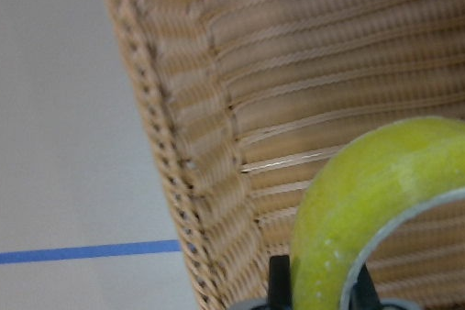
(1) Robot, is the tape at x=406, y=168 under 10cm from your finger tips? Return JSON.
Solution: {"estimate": true}
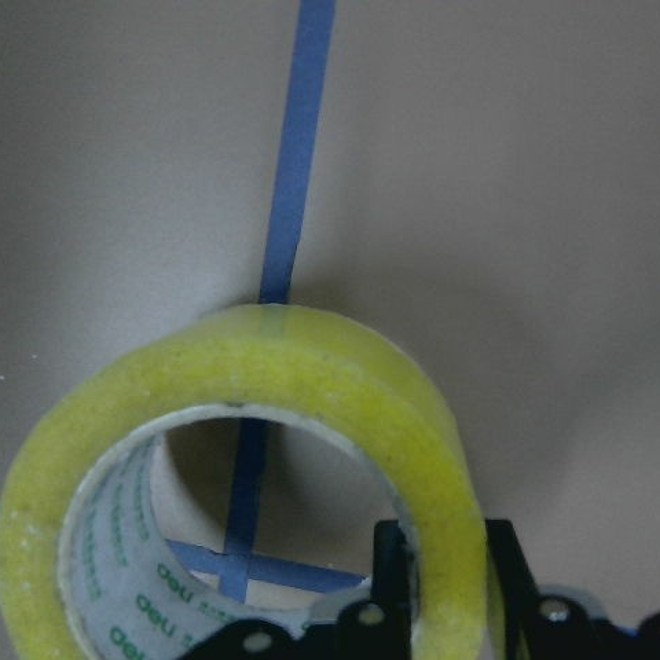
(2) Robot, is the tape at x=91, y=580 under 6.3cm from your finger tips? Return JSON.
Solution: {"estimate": false}
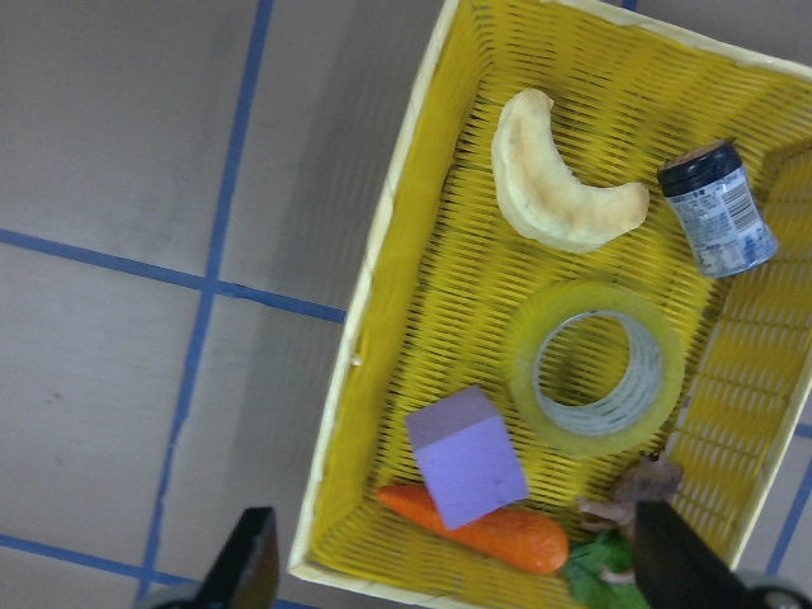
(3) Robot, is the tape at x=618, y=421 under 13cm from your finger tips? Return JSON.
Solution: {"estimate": false}
